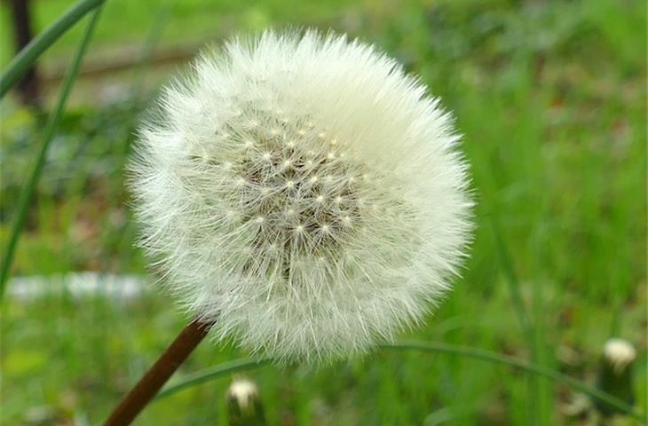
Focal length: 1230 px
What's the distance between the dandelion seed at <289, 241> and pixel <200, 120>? 1.0in
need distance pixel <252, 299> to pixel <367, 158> 1.1in
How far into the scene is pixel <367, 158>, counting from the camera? 7.2in
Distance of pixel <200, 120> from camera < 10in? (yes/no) Yes
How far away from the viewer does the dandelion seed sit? 7.1in
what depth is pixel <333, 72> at 7.3in
